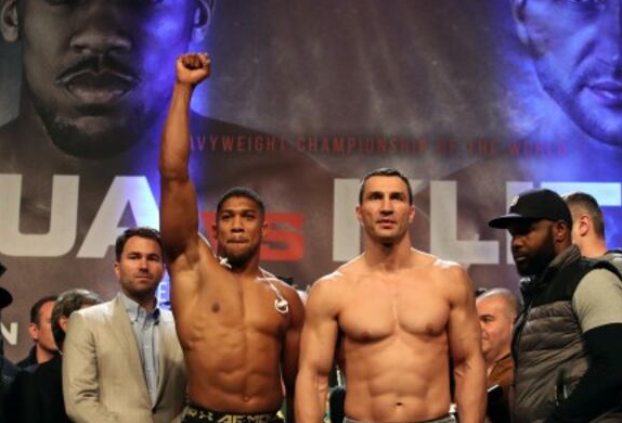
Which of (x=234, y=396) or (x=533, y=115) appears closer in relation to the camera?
(x=234, y=396)

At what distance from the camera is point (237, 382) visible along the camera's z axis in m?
3.55

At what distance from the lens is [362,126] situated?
6.72 meters

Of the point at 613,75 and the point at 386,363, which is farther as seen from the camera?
the point at 613,75

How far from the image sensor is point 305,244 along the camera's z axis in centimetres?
660

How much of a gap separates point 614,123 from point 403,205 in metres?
3.56

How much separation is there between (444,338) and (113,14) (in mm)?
4153

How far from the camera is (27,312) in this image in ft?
21.5

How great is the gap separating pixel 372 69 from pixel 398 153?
593 millimetres

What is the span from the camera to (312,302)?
3545mm

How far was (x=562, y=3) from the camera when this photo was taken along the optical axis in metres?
6.84

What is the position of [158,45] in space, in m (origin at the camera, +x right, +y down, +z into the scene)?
(-1.01, -1.10, 6.83)

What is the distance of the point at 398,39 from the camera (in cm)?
682

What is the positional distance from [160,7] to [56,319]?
303cm

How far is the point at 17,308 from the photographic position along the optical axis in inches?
259

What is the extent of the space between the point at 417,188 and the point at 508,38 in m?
1.18

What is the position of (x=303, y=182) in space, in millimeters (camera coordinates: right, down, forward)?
(-45, -186, 6656)

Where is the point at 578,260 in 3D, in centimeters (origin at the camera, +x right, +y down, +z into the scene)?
(90, 17, 343)

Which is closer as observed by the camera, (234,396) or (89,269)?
(234,396)

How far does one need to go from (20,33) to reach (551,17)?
3.54m

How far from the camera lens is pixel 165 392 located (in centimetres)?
395
